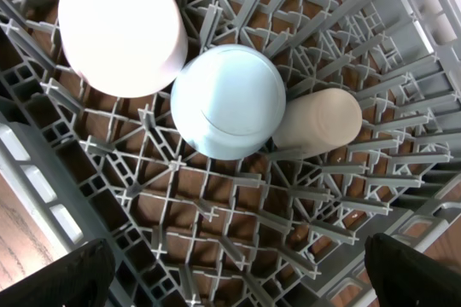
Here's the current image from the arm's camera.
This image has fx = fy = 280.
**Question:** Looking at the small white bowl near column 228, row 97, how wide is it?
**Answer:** around 11.2 cm

